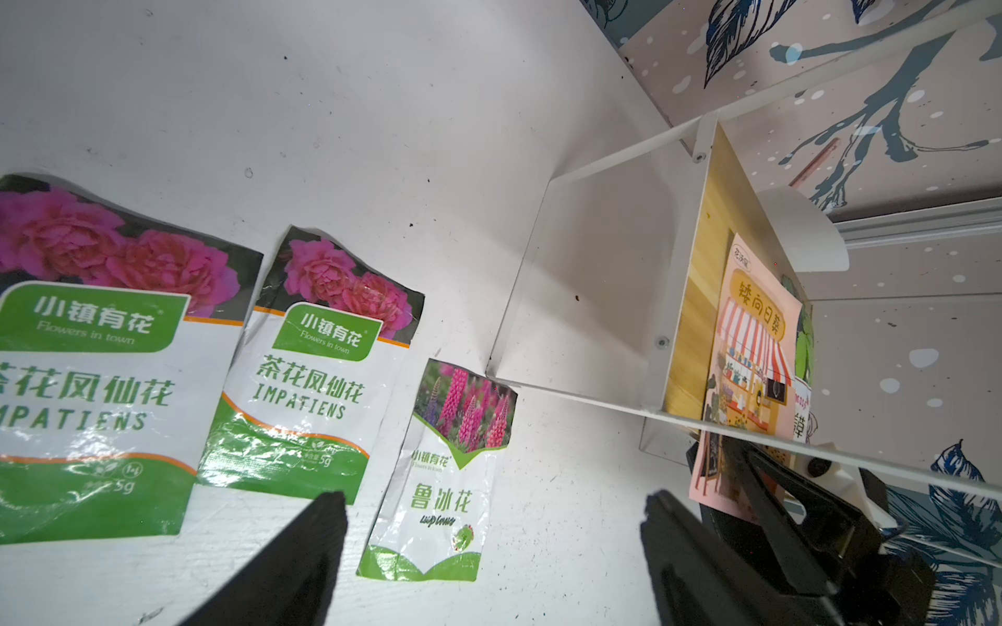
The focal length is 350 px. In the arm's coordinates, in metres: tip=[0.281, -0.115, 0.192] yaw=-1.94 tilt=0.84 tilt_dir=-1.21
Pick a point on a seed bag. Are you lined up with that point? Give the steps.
Seed bag: at (127, 292)
Spot straight below the gripper: (324, 399)
Offset right in the picture ≈ -0.092 m
Offset up in the picture ≈ 0.061 m
Picture right, in the arm's axes = (cos(yaw), sin(yaw)) = (cos(-1.94), sin(-1.94)) = (-0.361, -0.933)
Picture up, in the arm's axes = (-sin(yaw), cos(yaw)) = (0.933, -0.361)
Move = offset right × picture right + offset up × picture up = -0.092 × (-0.361, -0.933) + 0.061 × (0.933, -0.361) = (0.090, 0.064) m
Target = tip + move = (0.281, -0.115) + (0.090, 0.064) = (0.371, -0.051) m
Length of the move = √(0.090² + 0.064²) = 0.110 m
Lined up (within 0.02 m)? 0.110 ≥ 0.02, so no
